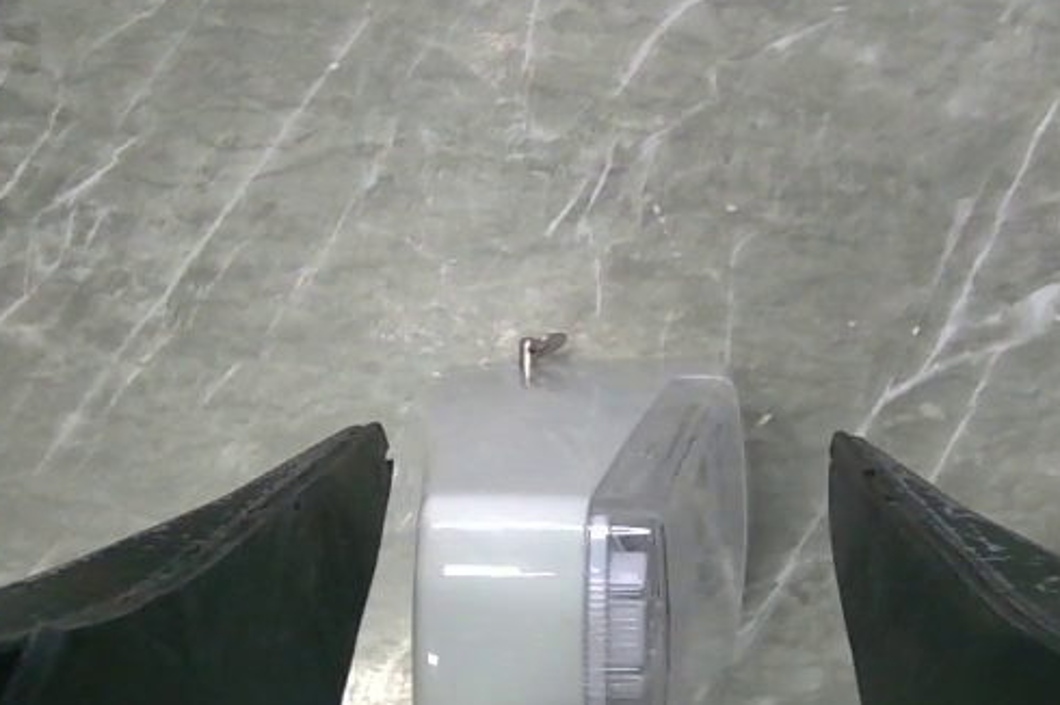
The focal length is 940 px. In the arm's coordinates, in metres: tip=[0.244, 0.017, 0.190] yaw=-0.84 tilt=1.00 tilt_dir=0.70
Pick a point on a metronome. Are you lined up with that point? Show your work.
Metronome: pixel (563, 576)
Going straight down, the gripper lands at: (606, 452)
Error right in the image ~ -0.005 m
Error up in the image ~ -0.017 m
Image right, in the arm's axes = (cos(yaw), sin(yaw)) = (cos(-0.84), sin(-0.84)) = (0.667, -0.745)
Image up, in the arm's axes = (-sin(yaw), cos(yaw)) = (0.745, 0.667)
Move = error right * image right + error up * image up = -0.005 * (0.667, -0.745) + (-0.017) * (0.745, 0.667) = (-0.016, -0.008) m
Target = tip + move = (0.244, 0.017) + (-0.016, -0.008) = (0.228, 0.009) m
Length of the move = sqrt((-0.016)**2 + (-0.008)**2) = 0.018 m
Lined up (within 0.02 m)? 0.018 < 0.02, so yes
